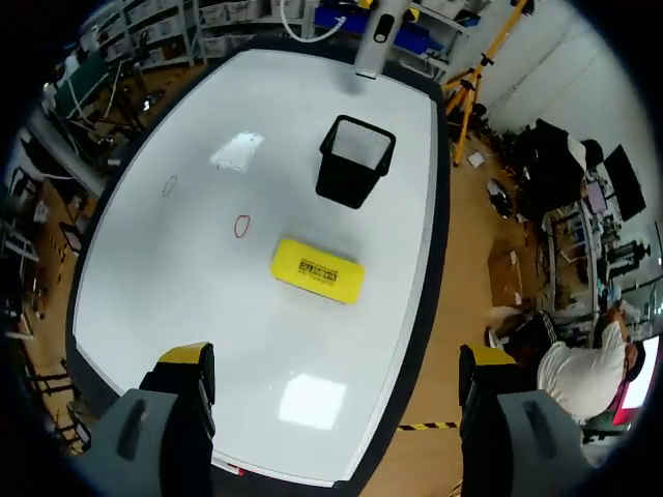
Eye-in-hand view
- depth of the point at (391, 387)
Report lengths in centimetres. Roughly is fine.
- ~26 cm
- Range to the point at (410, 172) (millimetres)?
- ~354 mm
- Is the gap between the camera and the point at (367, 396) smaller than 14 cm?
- no
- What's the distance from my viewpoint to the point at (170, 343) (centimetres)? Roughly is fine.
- ~22 cm
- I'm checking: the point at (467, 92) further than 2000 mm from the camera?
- no
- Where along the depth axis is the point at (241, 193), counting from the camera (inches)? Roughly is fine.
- ~11 in
